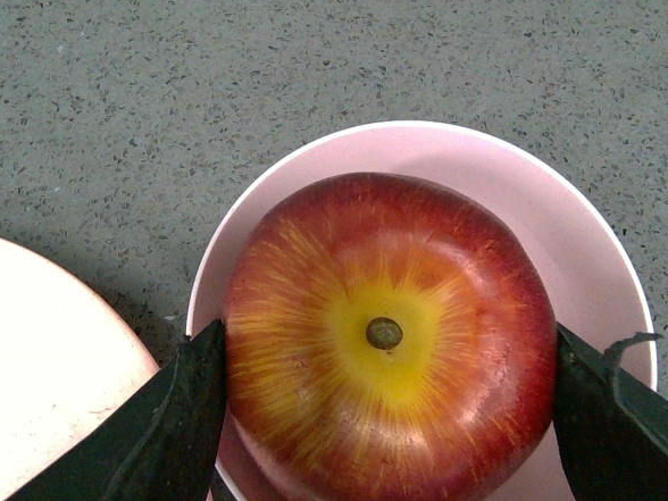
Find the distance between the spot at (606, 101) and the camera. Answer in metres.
0.192 metres, roughly.

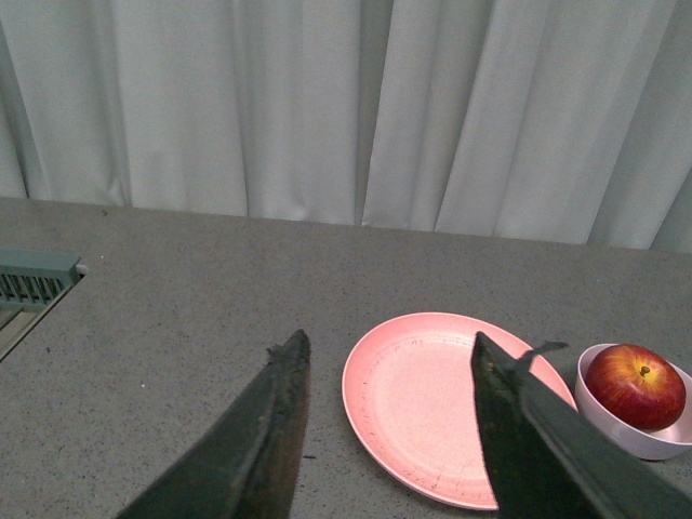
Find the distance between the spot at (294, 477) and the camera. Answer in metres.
0.091 metres, roughly.

